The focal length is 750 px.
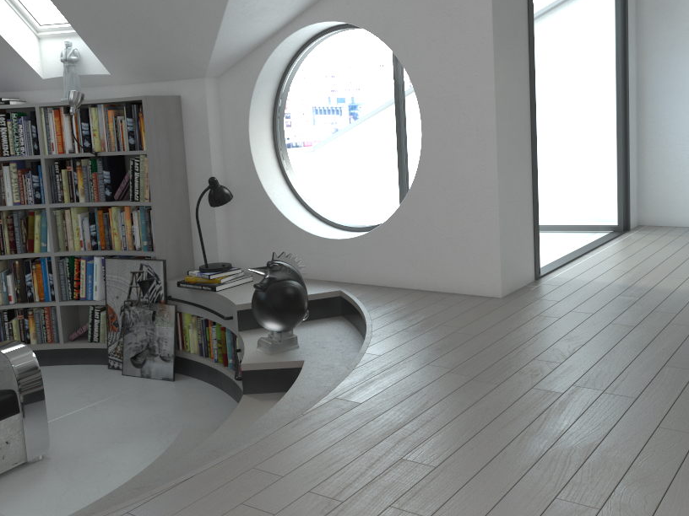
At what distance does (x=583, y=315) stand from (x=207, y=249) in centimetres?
294

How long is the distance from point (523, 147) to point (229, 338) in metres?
2.31

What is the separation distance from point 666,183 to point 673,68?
3.35ft

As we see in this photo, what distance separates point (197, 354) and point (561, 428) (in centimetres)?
342

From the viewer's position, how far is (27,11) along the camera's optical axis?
5.59m

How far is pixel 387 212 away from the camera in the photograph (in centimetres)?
2499

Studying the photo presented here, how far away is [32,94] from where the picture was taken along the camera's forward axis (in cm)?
601

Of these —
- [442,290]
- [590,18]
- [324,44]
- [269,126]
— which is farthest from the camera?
[324,44]

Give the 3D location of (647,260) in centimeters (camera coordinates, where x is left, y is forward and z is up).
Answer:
(-217, 531, -2)

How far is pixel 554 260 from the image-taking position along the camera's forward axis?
5.41 m

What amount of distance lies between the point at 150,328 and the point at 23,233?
1338mm

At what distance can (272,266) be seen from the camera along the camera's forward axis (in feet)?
13.9

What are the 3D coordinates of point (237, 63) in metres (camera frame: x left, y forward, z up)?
(0.78, 5.41, 1.42)

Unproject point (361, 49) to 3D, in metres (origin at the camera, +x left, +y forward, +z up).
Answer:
(-0.81, 34.69, 9.83)

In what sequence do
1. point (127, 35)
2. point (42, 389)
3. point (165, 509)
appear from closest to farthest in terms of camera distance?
point (165, 509) < point (42, 389) < point (127, 35)

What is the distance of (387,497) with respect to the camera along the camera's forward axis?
225 cm

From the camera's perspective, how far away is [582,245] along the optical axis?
6010mm

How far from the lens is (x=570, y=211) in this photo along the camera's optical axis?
90.5ft

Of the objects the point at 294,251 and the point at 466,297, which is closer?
the point at 466,297

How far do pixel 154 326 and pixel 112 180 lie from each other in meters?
1.18

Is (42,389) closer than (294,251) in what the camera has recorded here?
Yes

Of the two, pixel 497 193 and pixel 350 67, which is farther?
pixel 350 67

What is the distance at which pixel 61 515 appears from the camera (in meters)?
3.71
